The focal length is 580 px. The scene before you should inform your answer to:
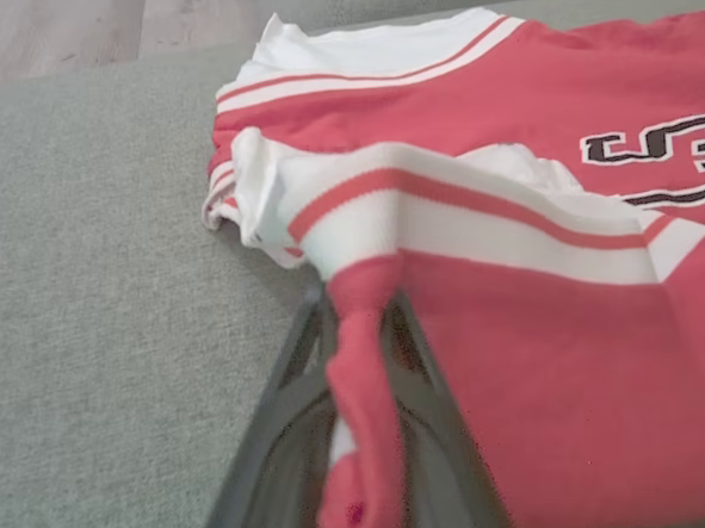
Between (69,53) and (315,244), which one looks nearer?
(315,244)

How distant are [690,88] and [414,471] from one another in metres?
0.236

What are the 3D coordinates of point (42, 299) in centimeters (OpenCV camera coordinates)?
(-10.2, 1.2, 19.0)

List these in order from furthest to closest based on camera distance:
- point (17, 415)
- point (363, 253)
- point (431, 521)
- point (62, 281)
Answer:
1. point (62, 281)
2. point (17, 415)
3. point (363, 253)
4. point (431, 521)

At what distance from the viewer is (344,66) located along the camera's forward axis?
11.04 inches

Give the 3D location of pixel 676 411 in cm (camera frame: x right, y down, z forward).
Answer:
(7.2, 3.3, 13.0)

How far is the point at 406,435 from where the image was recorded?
0.239ft

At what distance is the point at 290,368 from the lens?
3.35 inches

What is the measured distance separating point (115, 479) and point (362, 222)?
0.100 meters

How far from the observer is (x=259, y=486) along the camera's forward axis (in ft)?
0.216

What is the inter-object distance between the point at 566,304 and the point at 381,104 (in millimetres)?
152

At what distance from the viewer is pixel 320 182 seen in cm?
10.2

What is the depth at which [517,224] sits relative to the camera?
0.390 feet

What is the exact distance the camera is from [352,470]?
0.071 metres

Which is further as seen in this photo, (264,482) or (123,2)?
(123,2)

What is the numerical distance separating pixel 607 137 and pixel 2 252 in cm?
23.0

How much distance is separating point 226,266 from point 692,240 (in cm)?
14.6

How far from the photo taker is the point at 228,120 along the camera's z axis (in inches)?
9.53

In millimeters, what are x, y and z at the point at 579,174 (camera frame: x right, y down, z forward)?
(80, -32, 206)

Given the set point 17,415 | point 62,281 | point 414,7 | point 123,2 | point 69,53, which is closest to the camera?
point 17,415

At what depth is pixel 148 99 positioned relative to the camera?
0.293 meters

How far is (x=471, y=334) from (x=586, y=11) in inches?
12.10

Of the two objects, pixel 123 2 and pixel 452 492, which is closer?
pixel 452 492
